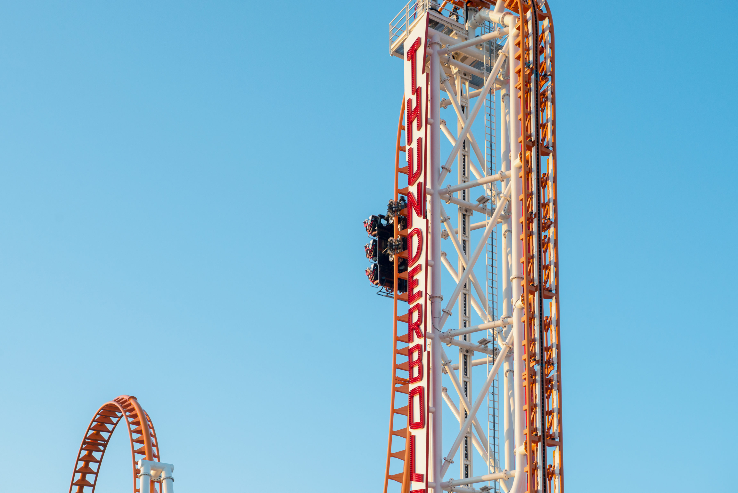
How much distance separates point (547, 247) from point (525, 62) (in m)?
6.17

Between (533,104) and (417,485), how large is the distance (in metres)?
12.5

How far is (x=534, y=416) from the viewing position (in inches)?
1302

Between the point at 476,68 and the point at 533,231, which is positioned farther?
the point at 476,68

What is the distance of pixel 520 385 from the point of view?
34.3 metres

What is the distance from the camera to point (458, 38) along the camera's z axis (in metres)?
40.8

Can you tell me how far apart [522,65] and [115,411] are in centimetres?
2686

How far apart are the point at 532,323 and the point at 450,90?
9992 millimetres

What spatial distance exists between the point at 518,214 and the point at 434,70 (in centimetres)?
669

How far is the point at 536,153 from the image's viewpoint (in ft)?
117

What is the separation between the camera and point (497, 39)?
4019 centimetres

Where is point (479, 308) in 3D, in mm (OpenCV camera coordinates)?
(3622, 2017, 37656)

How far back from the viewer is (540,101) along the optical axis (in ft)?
121

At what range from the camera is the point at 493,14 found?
39594 millimetres

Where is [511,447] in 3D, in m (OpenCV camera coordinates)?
(4.31, 6.06, 34.81)

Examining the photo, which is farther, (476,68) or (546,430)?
(476,68)

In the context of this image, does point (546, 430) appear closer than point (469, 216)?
Yes

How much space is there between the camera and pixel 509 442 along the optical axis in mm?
34906

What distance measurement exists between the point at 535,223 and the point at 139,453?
2283 centimetres

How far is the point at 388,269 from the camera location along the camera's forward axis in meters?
40.8

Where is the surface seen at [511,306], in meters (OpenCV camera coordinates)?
(4.46, 1.87, 36.06)
